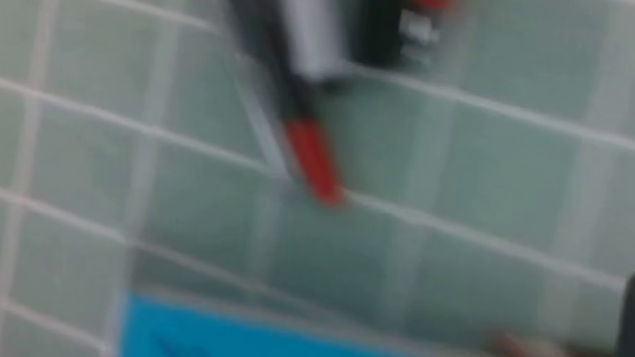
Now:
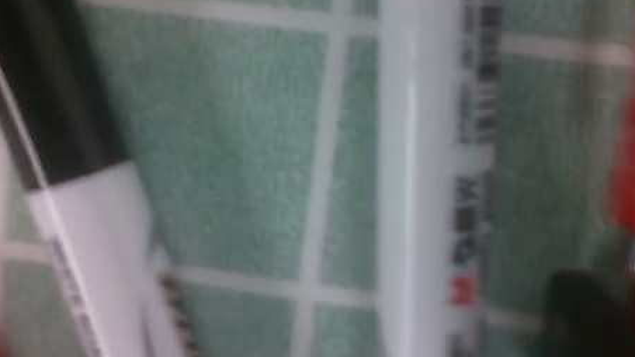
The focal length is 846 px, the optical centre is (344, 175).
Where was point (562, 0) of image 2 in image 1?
out of view
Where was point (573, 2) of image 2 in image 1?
out of view
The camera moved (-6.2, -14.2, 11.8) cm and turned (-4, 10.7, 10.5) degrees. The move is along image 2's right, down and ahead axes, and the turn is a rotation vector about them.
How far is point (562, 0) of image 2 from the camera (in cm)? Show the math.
Match in image 1: out of view, so can't triangulate
Depth by eye ≈ 12.0 cm
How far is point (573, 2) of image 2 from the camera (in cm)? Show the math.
Match in image 1: out of view, so can't triangulate
Depth by eye ≈ 11.9 cm
